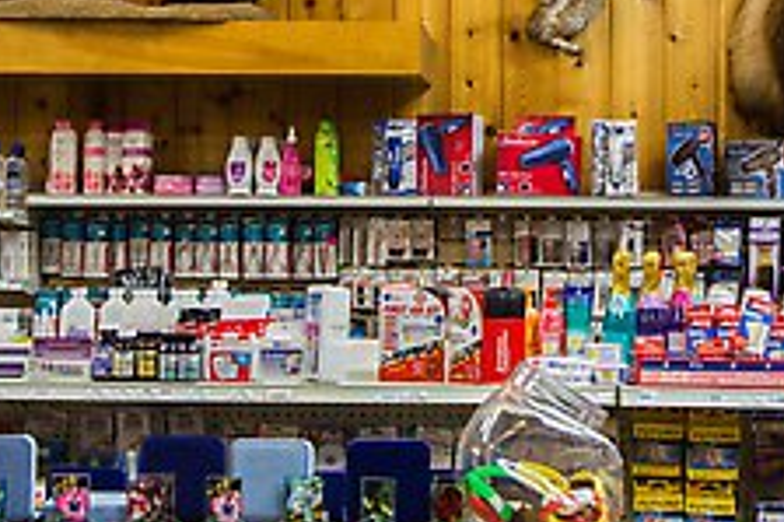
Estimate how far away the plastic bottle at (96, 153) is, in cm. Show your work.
Edge pixels: (96, 121), (94, 194)
Real span ≈ 24.4 cm
Span in pixels = √((96 − 94)² + (194 − 121)²) = 73 px
Focal length ≈ 1620 px
Distance from the camera = focal length × real span / span in pixels = 1620 × 24.4 / 73 = 541.5 cm
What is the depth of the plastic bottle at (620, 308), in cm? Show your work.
Edge pixels: (631, 253), (619, 361)
Real span ≈ 27.4 cm
Span in pixels = √((631 − 619)² + (361 − 253)²) = 109 px
Distance from the camera = focal length × real span / span in pixels = 1620 × 27.4 / 109 = 407.2 cm
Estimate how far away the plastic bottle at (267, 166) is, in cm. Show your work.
Edge pixels: (267, 135), (267, 197)
Real span ≈ 20.7 cm
Span in pixels = 197 − 135 = 62 px
Distance from the camera = focal length × real span / span in pixels = 1620 × 20.7 / 62 = 540.9 cm
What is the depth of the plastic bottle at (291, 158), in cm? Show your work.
Edge pixels: (294, 127), (290, 197)
Real span ≈ 23.0 cm
Span in pixels = √((294 − 290)² + (197 − 127)²) = 70 px
Distance from the camera = focal length × real span / span in pixels = 1620 × 23.0 / 70 = 532.3 cm
